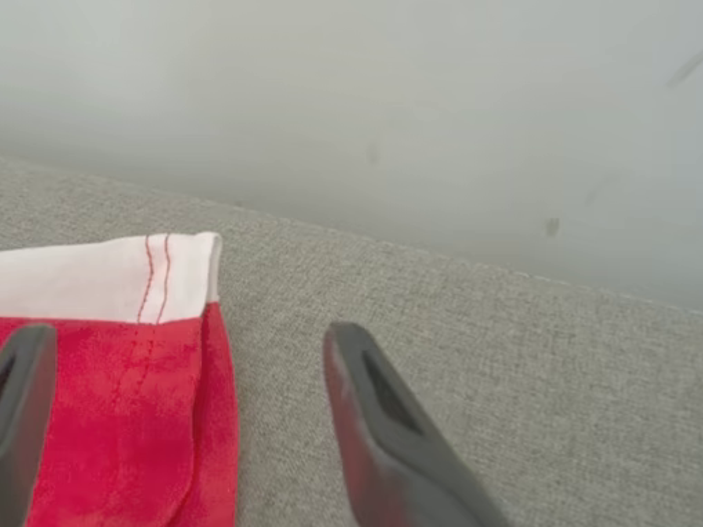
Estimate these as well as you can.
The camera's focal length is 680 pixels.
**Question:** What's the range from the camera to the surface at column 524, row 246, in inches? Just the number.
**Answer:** 13.3

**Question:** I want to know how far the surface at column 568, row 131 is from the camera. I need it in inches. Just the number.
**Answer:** 11.4

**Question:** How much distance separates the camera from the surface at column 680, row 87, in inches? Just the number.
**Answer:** 10.4

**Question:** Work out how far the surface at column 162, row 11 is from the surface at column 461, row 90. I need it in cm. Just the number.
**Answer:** 14.0

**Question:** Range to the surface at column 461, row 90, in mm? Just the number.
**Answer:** 291

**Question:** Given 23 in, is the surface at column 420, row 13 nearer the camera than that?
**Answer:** Yes

